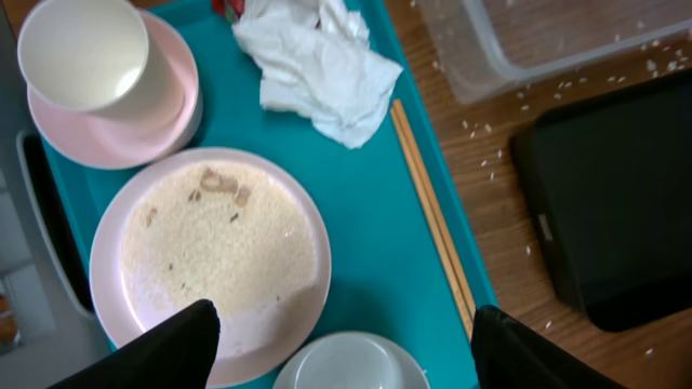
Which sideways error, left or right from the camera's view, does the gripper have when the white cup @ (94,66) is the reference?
Right
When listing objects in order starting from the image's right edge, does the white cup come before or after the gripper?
After
